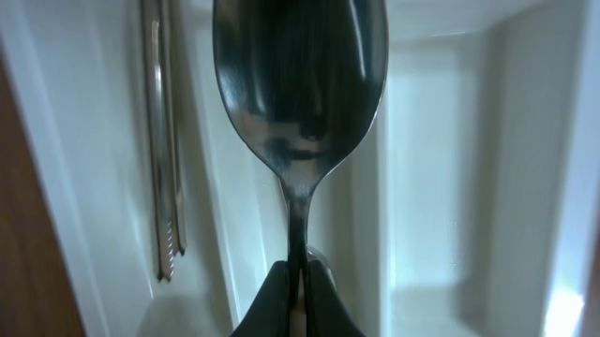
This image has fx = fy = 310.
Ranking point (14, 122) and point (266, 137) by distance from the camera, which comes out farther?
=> point (14, 122)
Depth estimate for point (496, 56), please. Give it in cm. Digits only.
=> 19.6
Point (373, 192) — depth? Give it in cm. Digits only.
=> 22.8
